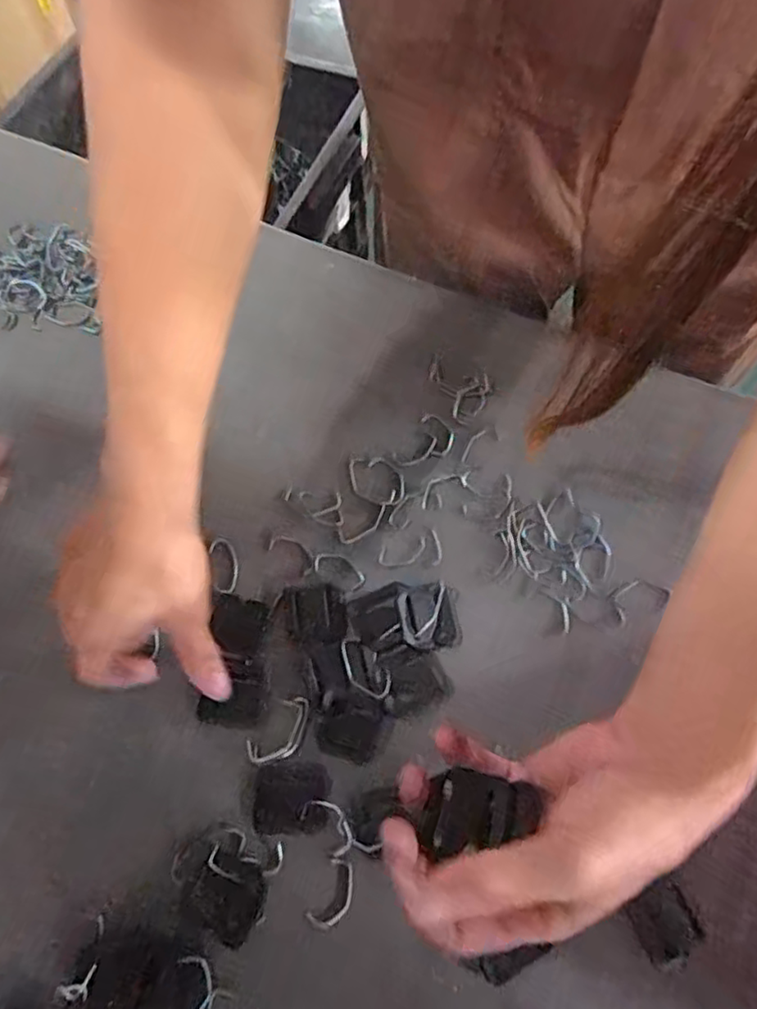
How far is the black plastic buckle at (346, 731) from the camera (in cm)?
36.8
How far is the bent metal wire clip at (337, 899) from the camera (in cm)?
33.9
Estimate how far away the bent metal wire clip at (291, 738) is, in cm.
36.8
